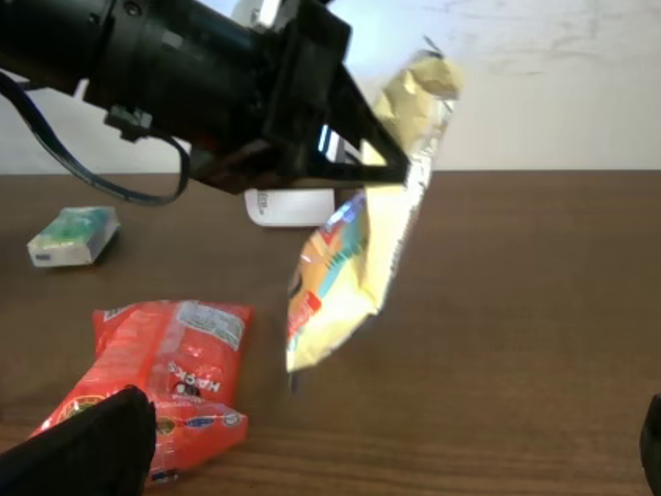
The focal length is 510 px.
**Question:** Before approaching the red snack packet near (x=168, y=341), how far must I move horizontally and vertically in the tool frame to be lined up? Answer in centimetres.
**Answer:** left 13.8 / down 11.7

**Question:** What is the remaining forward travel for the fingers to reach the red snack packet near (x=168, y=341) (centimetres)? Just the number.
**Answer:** 17.8

